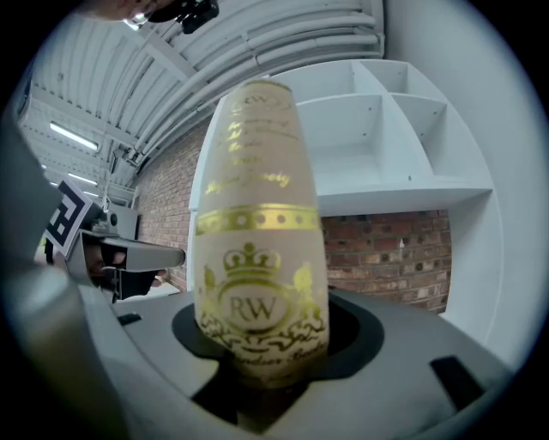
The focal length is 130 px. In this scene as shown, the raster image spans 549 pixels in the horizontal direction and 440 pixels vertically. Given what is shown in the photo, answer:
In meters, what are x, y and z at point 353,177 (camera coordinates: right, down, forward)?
(0.316, -0.166, 0.465)

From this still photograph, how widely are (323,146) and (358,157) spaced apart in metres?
0.162

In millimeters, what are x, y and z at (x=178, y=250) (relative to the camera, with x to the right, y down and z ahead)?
(-130, 43, 148)

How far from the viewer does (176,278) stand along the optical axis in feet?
2.857

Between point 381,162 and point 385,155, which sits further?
point 381,162

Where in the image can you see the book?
(258, 248)

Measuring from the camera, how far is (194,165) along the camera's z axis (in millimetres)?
1033

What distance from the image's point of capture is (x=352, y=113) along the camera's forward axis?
33.4cm

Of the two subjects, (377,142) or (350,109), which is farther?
(377,142)

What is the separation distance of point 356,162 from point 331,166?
107mm

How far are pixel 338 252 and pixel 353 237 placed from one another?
0.089 meters

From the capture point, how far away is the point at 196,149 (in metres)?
1.083

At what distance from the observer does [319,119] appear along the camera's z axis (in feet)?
1.254

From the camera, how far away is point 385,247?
43.4 cm

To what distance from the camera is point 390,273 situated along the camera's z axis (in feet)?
1.332

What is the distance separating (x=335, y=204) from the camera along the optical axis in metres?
0.329

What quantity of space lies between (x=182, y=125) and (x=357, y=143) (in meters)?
1.990

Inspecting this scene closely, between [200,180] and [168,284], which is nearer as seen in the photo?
[200,180]
